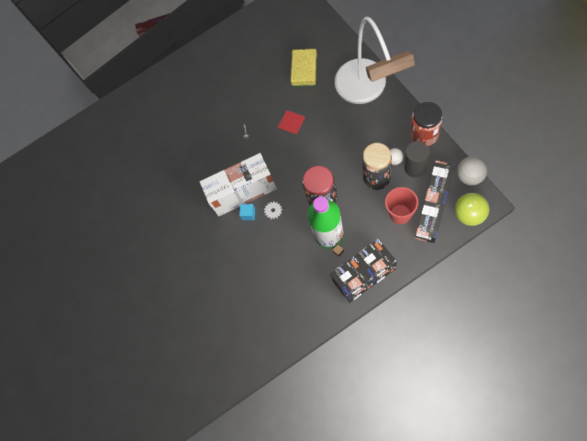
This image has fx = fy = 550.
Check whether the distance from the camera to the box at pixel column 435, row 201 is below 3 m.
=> Yes
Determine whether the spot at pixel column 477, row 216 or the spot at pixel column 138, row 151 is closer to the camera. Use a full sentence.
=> Comparing the spot at pixel column 477, row 216 with the spot at pixel column 138, row 151, the nearer to the camera is the spot at pixel column 477, row 216.
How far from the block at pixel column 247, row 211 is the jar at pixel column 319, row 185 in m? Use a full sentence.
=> The estimated distance from the block at pixel column 247, row 211 to the jar at pixel column 319, row 185 is 0.20 m.
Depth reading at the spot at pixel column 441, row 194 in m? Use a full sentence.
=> In camera coordinates, the spot at pixel column 441, row 194 has a depth of 1.25 m.
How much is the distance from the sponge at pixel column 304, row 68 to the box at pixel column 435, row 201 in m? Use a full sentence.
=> The 3D distance between the sponge at pixel column 304, row 68 and the box at pixel column 435, row 201 comes to 0.50 m.
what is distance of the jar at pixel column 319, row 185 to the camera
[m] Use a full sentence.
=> The z-distance from the camera to the jar at pixel column 319, row 185 is 1.22 m.
